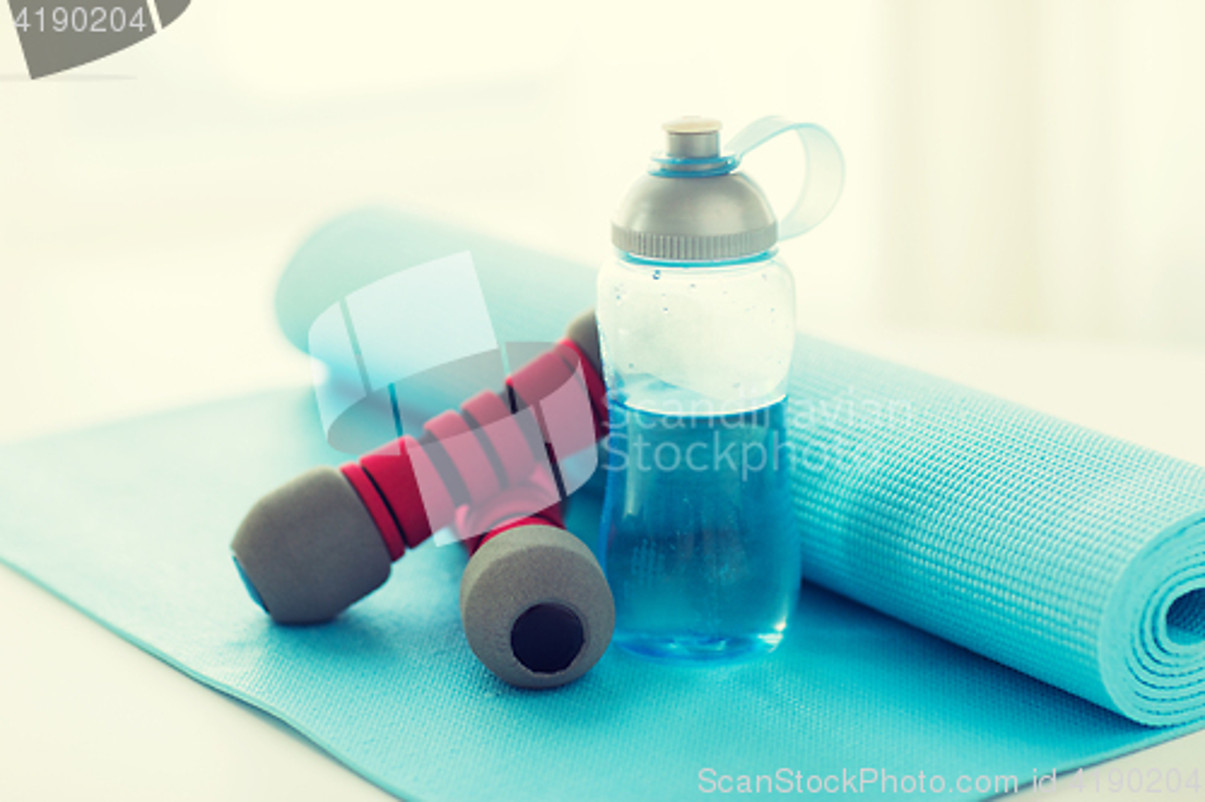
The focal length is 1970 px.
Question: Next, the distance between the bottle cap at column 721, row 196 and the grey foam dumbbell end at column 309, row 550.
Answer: About 0.207 metres.

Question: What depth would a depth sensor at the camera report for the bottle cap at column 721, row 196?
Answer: About 0.703 metres.

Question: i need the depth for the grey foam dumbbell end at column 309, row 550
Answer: About 0.750 metres.

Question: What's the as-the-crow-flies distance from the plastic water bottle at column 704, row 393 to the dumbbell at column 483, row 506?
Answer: About 0.100 metres.

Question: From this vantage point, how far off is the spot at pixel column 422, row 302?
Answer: About 0.842 metres.

